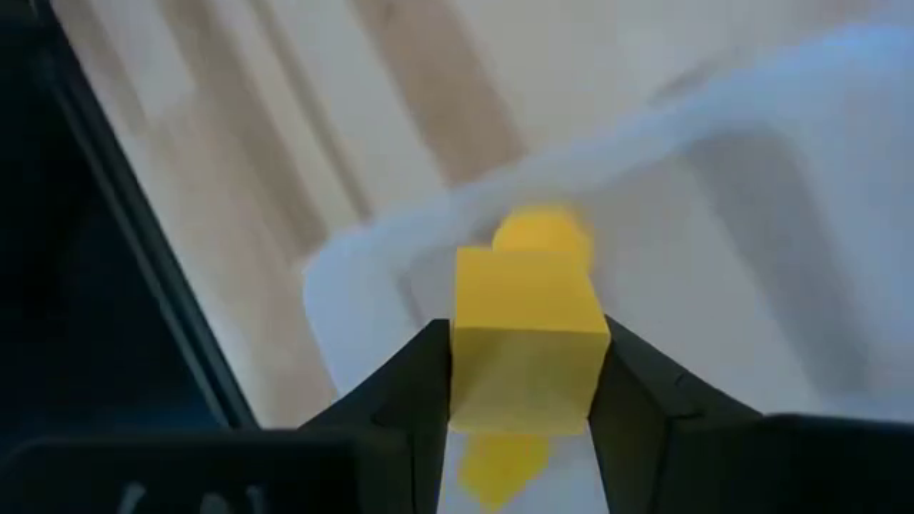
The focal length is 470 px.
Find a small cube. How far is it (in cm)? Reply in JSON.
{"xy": [529, 323], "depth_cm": 8.6}
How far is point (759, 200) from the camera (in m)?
0.180
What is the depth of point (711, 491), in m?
0.055
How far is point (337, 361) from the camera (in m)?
0.224
